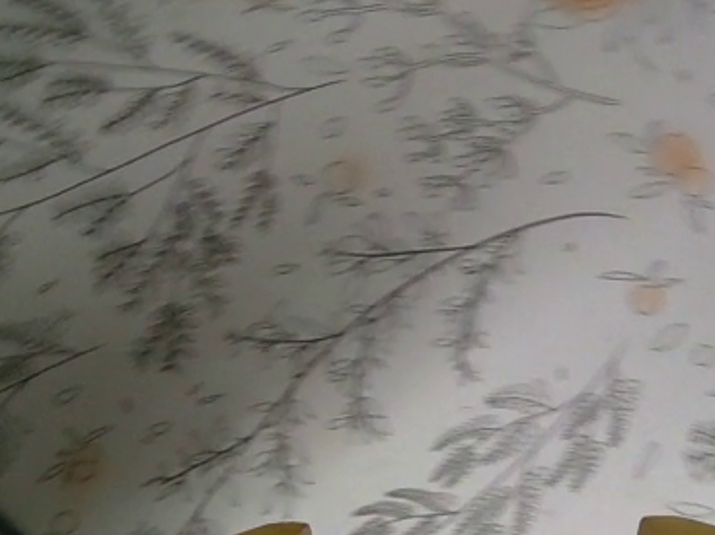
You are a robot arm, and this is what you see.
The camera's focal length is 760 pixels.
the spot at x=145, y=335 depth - 199 mm.
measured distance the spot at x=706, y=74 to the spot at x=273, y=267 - 134 mm.
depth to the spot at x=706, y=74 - 209 mm.
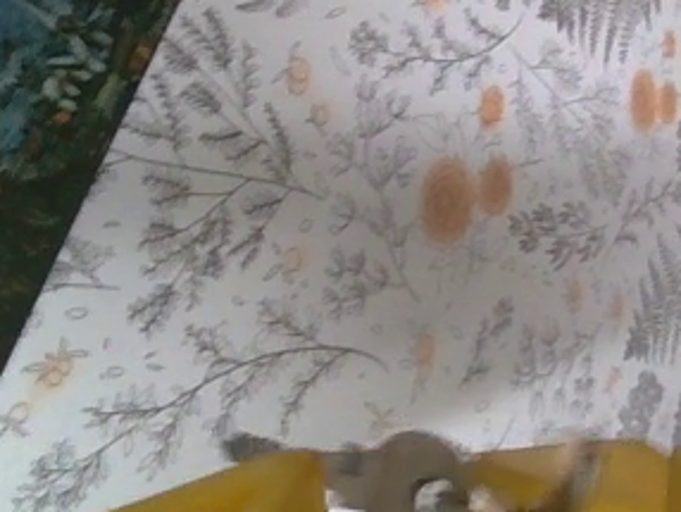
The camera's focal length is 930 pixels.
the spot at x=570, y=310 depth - 513 mm.
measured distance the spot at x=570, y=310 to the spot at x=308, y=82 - 239 mm.
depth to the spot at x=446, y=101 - 410 mm.
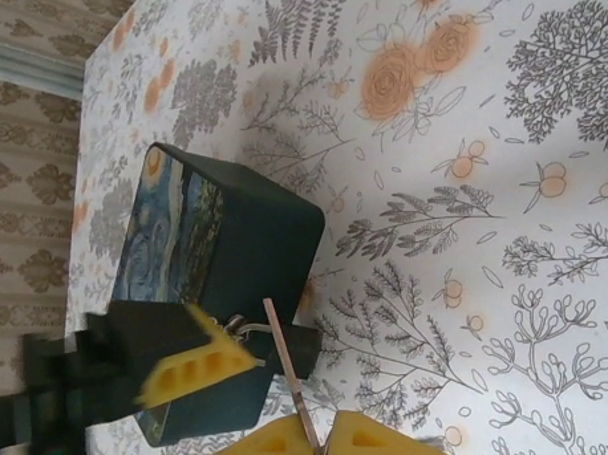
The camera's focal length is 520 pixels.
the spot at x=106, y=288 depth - 632 mm.
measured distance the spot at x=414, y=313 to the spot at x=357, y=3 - 200 mm.
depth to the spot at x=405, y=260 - 276 mm.
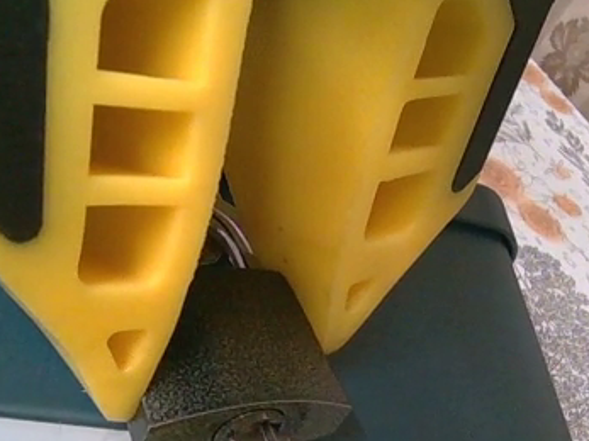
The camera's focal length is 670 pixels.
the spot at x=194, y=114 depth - 69 mm.
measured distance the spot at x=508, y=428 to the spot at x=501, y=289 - 36 mm.
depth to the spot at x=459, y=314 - 137 mm.
